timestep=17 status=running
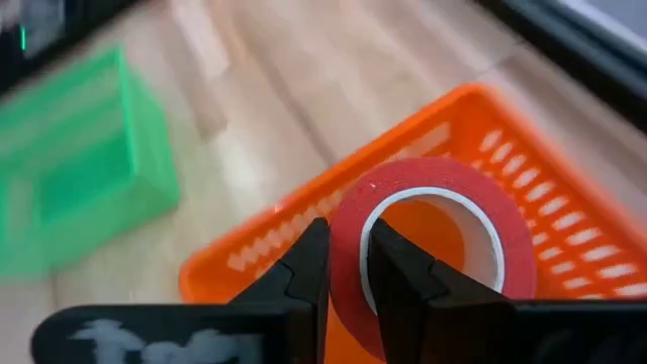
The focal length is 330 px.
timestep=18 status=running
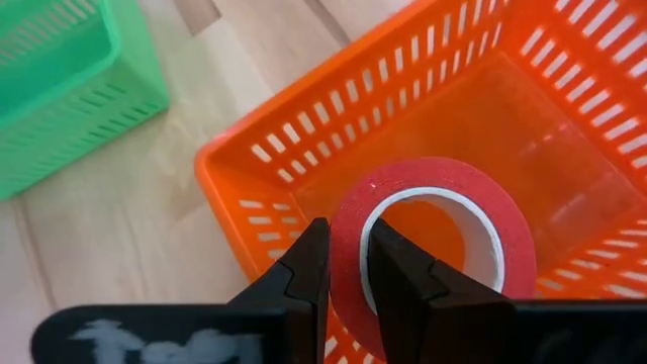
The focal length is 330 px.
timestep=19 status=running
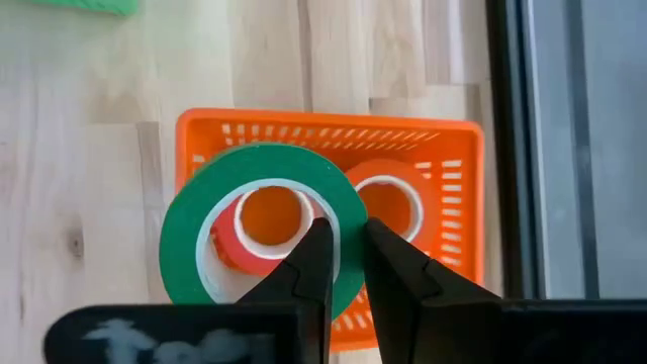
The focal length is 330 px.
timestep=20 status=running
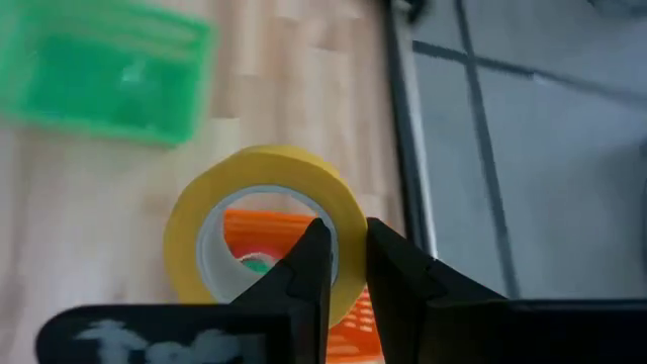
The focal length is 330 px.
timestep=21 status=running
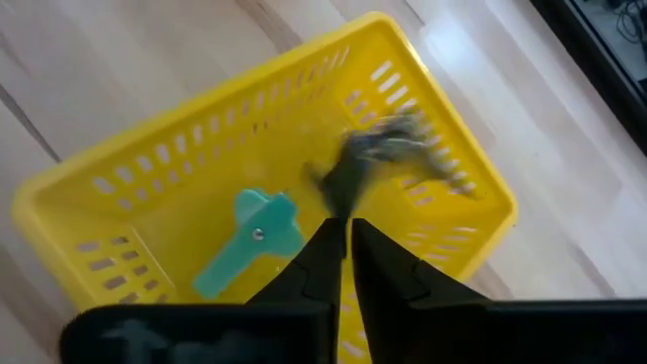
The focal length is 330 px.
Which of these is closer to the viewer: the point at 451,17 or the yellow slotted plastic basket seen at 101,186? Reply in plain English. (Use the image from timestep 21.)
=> The nearer to the camera, of the point at 451,17 and the yellow slotted plastic basket seen at 101,186, is the yellow slotted plastic basket seen at 101,186.
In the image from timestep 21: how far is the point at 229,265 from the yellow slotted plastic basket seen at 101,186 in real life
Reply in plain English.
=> The vector from the yellow slotted plastic basket seen at 101,186 to the point at 229,265 has a length of 0.054 metres.
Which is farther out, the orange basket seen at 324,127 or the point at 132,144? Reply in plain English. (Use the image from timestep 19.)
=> Out of the orange basket seen at 324,127 and the point at 132,144, the one further from the camera is the point at 132,144.
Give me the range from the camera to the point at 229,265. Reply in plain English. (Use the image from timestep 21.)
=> The distance from the camera to the point at 229,265 is 0.131 metres.
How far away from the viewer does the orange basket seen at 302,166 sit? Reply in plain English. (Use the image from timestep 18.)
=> Seen from the camera, the orange basket seen at 302,166 lies at a depth of 0.150 metres.
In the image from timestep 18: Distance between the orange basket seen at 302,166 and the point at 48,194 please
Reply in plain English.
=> In the real scene, the orange basket seen at 302,166 and the point at 48,194 are separated by 0.162 metres, point to point.
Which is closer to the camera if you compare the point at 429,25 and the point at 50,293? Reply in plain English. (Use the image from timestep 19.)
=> In the depth comparison of the point at 429,25 and the point at 50,293, the closer one is the point at 50,293.
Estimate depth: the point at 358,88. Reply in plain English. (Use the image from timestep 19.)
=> Looking through the camera, the point at 358,88 is about 0.217 metres away.
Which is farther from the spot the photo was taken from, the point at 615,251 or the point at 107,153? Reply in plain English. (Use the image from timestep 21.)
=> Comparing the point at 107,153 and the point at 615,251, the more distant object is the point at 615,251.
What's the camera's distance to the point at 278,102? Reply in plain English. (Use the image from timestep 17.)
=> The point at 278,102 appears at a camera distance of 0.234 metres.
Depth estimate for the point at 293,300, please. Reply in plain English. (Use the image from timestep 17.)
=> The point at 293,300 is at a depth of 0.059 metres.
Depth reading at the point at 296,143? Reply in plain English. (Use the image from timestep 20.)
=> Measured from the camera, the point at 296,143 is 0.346 metres away.
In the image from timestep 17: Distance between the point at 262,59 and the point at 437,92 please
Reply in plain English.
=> A straight line from the point at 262,59 to the point at 437,92 would be 0.135 metres long.
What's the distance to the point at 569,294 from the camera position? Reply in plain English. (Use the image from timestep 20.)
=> The depth of the point at 569,294 is 1.634 metres.
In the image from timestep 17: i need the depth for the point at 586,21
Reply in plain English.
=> The depth of the point at 586,21 is 0.171 metres.
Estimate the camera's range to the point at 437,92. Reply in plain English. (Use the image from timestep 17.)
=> The camera sees the point at 437,92 at a depth of 0.200 metres.
